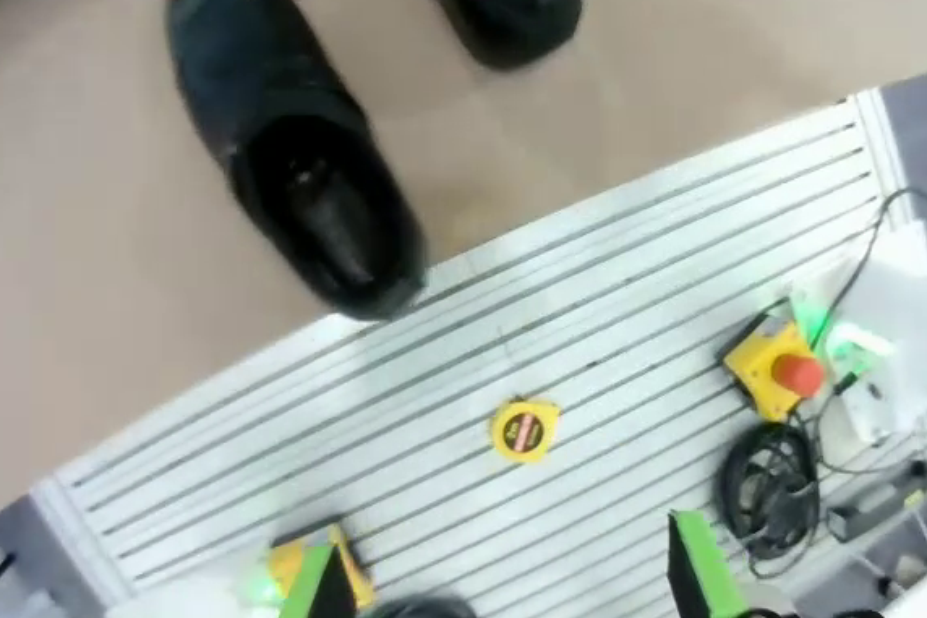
true width of the yellow tape measure = 0.062 m
camera-to-yellow tape measure distance = 0.540 m
